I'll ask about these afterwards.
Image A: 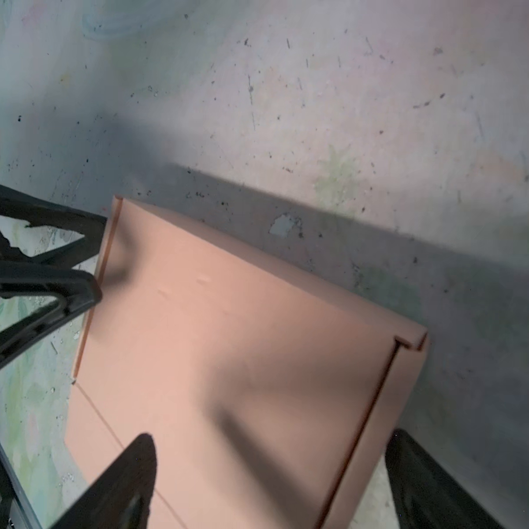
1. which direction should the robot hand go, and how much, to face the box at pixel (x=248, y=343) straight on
About 0.5 centimetres left and 2.3 centimetres up.
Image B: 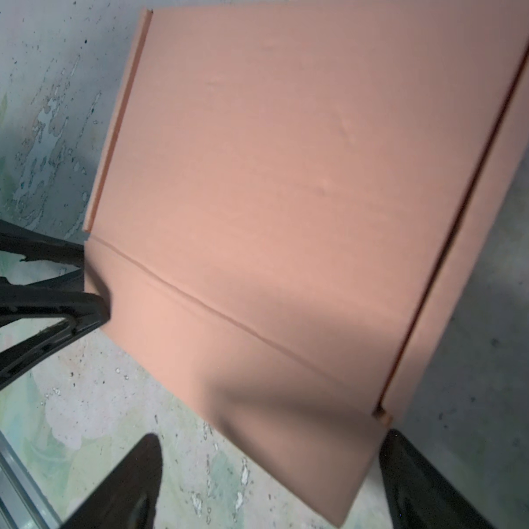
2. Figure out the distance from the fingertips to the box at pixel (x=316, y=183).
I estimate 7.8 centimetres.
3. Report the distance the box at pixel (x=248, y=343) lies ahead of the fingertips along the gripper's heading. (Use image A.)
Roughly 1.9 centimetres ahead of the tips.
